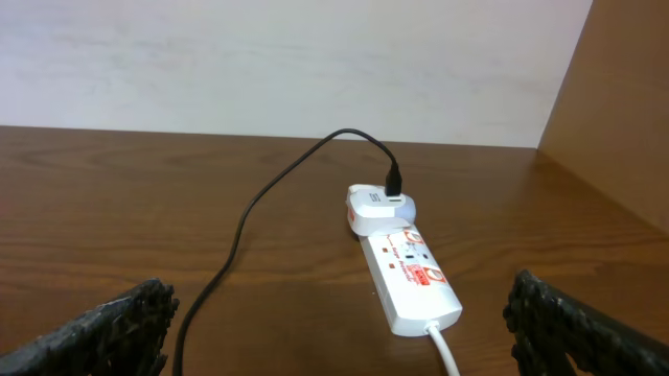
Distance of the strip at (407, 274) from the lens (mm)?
306 millimeters
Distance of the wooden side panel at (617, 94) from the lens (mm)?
521 millimeters
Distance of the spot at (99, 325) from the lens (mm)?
68 millimeters
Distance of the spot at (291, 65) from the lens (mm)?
560 millimeters
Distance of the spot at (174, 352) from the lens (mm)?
250 millimeters
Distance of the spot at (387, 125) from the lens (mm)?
640 millimeters
